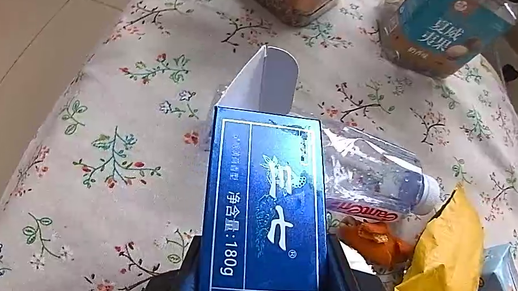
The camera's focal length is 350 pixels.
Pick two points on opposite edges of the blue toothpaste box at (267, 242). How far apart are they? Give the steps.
Actual span ~ 3.8 cm
Edge pixels: (202, 242), (325, 242)
Span in pixels = 325 - 202 = 123 px
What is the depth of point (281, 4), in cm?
29.5
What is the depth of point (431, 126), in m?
0.318
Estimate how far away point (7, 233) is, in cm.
17.4
